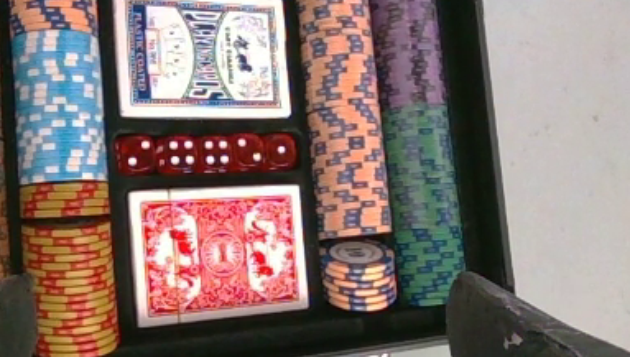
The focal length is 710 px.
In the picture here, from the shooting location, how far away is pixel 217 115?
357 millimetres

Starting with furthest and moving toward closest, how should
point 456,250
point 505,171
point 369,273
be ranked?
point 505,171 > point 456,250 > point 369,273

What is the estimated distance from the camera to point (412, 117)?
15.45 inches

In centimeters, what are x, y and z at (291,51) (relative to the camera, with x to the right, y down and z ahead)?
(-1.3, -6.8, 38.3)

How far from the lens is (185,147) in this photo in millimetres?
346

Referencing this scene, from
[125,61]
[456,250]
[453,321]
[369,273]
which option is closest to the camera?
[453,321]

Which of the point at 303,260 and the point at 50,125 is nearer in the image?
the point at 50,125

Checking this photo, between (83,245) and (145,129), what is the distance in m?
0.072

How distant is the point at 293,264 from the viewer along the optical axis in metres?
0.364

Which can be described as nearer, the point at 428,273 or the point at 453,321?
the point at 453,321

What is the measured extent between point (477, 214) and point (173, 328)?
0.605ft

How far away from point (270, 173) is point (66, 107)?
0.112 m

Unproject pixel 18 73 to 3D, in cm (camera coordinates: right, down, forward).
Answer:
(-13.1, -4.7, 30.3)

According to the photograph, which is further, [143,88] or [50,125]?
[143,88]

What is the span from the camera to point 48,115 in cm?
29.9

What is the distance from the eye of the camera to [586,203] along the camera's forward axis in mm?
504

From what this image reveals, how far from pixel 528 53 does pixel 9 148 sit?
347 mm

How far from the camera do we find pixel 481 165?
408mm

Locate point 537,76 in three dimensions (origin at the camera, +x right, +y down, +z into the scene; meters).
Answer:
(0.149, -0.069, 0.498)

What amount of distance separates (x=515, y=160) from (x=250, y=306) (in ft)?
0.726

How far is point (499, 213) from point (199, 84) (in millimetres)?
178

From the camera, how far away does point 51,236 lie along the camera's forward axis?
294 mm

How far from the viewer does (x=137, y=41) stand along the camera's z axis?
0.342 meters
